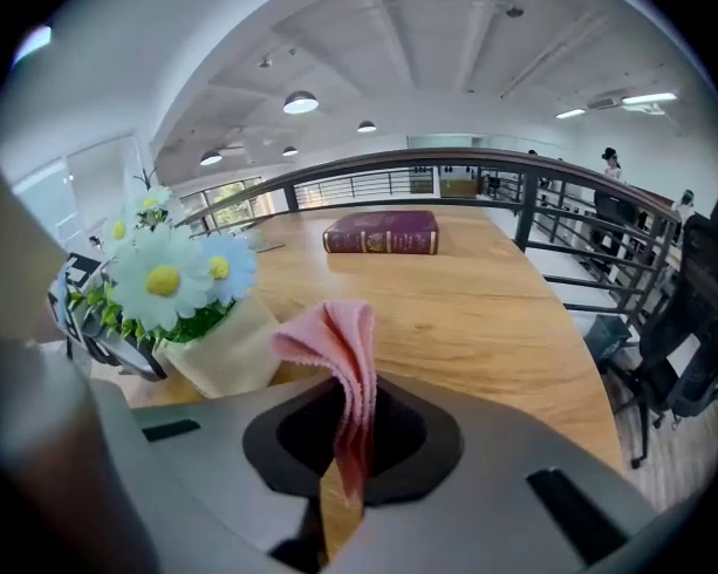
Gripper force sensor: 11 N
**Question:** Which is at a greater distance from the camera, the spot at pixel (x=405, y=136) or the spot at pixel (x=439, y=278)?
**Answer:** The spot at pixel (x=405, y=136) is further.

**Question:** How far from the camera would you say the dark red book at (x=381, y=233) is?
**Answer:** Looks like 31.1 cm.

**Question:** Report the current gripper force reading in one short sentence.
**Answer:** The gripper force reading is 11 N.

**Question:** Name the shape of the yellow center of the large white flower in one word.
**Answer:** Round

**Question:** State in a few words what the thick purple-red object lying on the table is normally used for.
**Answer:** Reading

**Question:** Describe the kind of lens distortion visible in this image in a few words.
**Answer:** Strong fisheye distortion

